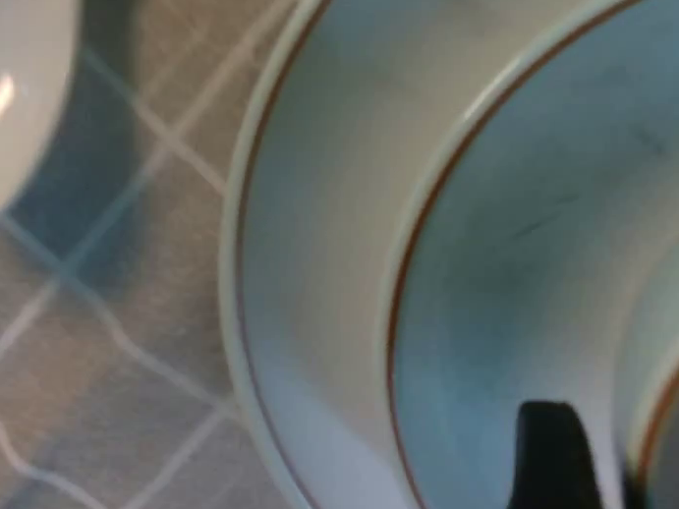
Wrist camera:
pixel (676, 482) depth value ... 6.5 inches
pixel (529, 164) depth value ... 6.6 inches
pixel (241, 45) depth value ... 6.8 inches
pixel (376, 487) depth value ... 7.5 inches
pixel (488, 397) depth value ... 7.2 inches
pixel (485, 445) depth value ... 7.4 inches
